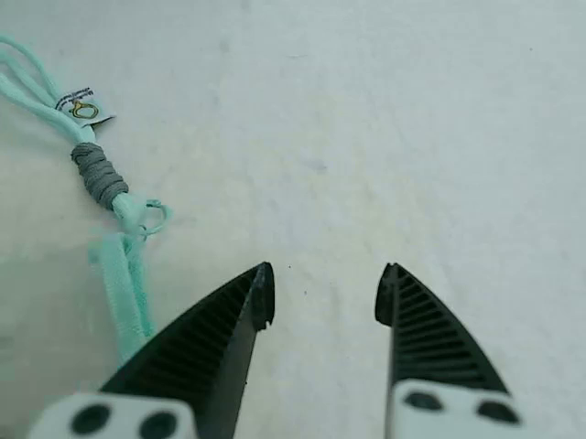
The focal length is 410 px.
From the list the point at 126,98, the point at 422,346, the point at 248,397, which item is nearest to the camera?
the point at 422,346

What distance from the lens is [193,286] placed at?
200 millimetres

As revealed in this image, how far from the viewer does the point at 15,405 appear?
0.182 meters

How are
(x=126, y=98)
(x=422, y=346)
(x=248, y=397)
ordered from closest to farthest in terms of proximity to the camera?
(x=422, y=346) → (x=248, y=397) → (x=126, y=98)

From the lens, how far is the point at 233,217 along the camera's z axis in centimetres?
21.3

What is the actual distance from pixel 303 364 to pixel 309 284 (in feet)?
0.119

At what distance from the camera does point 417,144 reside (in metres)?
0.226

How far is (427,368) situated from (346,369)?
0.103 metres

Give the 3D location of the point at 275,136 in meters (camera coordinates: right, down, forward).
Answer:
(-0.015, -0.047, 0.231)

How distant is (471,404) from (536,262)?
0.490 feet

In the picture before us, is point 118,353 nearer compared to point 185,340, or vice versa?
point 185,340

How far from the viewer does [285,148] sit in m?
0.228

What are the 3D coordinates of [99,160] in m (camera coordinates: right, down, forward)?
(-0.107, -0.032, 0.220)

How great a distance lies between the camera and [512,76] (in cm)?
24.1

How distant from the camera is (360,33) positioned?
25.7 centimetres

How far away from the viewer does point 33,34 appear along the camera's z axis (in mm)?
261

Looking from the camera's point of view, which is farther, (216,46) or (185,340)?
(216,46)

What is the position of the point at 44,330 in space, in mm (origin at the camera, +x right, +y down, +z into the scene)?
(-120, 52, 194)

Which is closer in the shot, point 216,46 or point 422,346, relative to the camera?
point 422,346

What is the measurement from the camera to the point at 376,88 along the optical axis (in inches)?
9.48

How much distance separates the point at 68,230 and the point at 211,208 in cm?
7.3

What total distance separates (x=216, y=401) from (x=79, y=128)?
20.0cm

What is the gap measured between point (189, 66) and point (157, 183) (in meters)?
0.079
